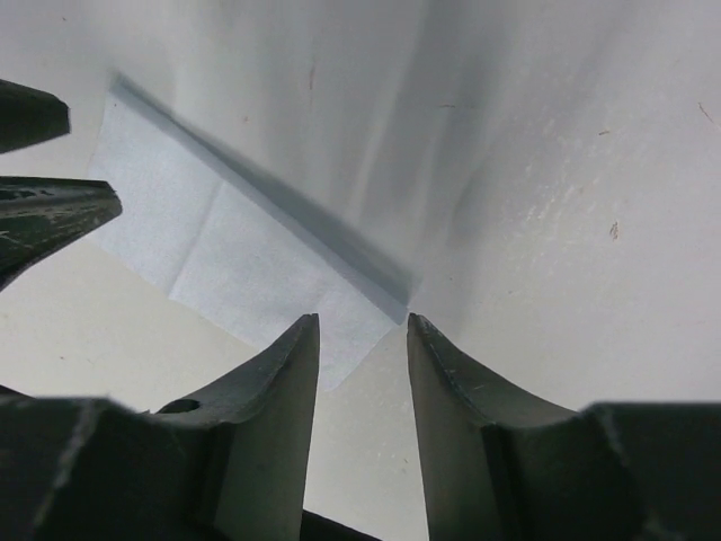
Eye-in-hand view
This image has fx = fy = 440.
In this picture, how far from the camera is the spot at pixel (263, 306), in mm? Return JSON.
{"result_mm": 191}
Which one is closer up, the spot at pixel (208, 342) or the spot at pixel (149, 197)? Return JSON.
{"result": "spot at pixel (149, 197)"}
Is the spot at pixel (548, 306) farther from the camera than the spot at pixel (617, 113), or is it the other way around? Return JSON.
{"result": "spot at pixel (548, 306)"}
Compute the norm of the vector from the spot at pixel (611, 289) to the spot at pixel (617, 113). Measure in mm. Return JSON.
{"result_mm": 60}
Find the depth of the spot at pixel (611, 289). Measure in mm. Return JSON.
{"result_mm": 156}
